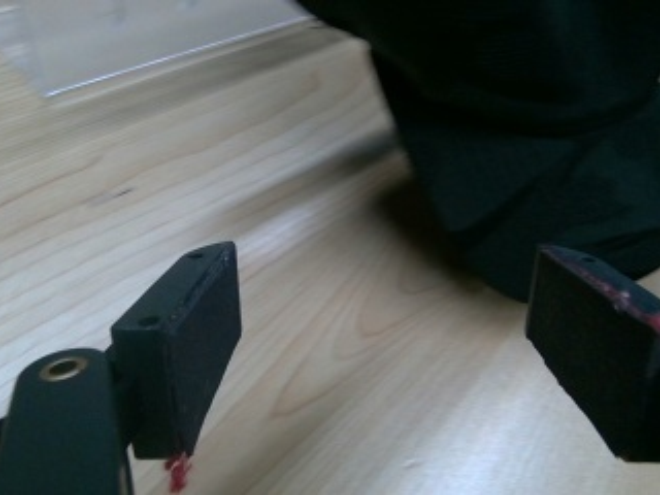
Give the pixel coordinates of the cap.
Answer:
(543, 155)

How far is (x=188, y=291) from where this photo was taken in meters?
0.077

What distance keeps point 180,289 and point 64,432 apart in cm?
2.9

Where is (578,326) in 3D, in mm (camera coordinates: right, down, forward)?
(47, 15, 83)

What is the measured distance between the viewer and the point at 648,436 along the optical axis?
0.070 metres

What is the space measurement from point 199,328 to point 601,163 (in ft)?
0.668

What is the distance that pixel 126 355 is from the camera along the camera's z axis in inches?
2.64

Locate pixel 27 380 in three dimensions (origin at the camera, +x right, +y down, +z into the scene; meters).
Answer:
(-0.041, 0.018, 0.061)

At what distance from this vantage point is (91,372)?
0.063 m

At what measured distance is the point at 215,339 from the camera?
0.085 metres

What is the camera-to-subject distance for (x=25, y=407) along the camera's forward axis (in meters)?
0.057

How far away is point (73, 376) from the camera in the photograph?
62 millimetres

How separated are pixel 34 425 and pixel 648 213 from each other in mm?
242

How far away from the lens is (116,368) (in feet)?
0.222
